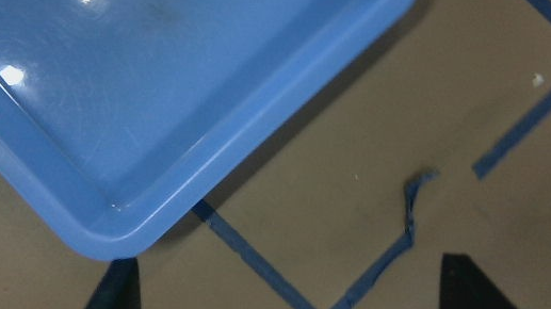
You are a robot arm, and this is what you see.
Q: How far apart are the jaw tips and the tray near (x=114, y=91)? A rough figure will do.
A: 18 cm
